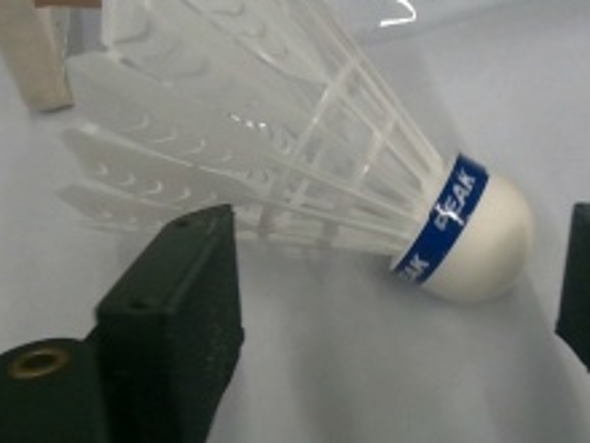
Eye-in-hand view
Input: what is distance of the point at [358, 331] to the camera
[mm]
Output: approximately 118 millimetres
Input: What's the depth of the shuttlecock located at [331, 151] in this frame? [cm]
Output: approximately 9.7 centimetres
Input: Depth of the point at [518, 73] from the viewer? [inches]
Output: approximately 5.6 inches
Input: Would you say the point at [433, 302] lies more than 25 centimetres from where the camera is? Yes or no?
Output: no
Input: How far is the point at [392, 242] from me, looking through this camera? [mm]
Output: approximately 97 millimetres
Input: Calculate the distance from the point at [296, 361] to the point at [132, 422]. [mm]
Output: approximately 49 millimetres
